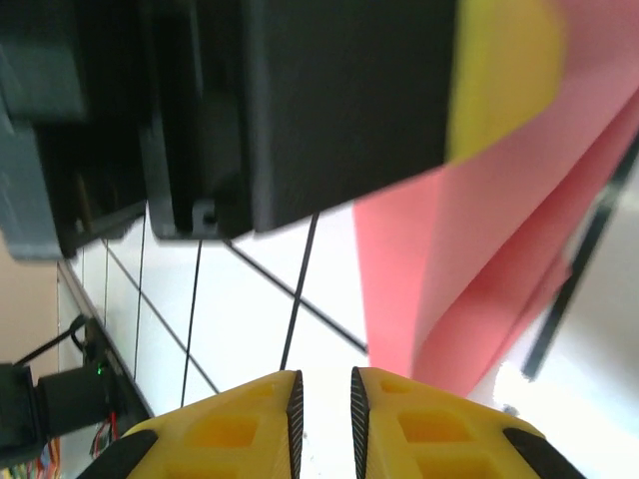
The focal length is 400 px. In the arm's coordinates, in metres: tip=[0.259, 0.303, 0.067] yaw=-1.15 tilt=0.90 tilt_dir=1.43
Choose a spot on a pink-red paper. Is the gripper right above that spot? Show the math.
Pink-red paper: at (460, 243)
Where the gripper would land: (450, 340)
Gap right in the image ≈ 0.004 m
Gap up in the image ≈ 0.033 m
Image right, in the arm's axes = (cos(yaw), sin(yaw)) = (cos(-1.15), sin(-1.15)) = (0.408, -0.913)
Image up, in the arm's axes = (-sin(yaw), cos(yaw)) = (0.913, 0.408)
Move = gap right × image right + gap up × image up = 0.004 × (0.408, -0.913) + 0.033 × (0.913, 0.408) = (0.032, 0.010) m
Target = tip + move = (0.259, 0.303) + (0.032, 0.010) = (0.291, 0.313) m
Distance to move = √(0.032² + 0.010²) = 0.034 m
Lined up (within 0.02 m)? 0.034 ≥ 0.02, so no
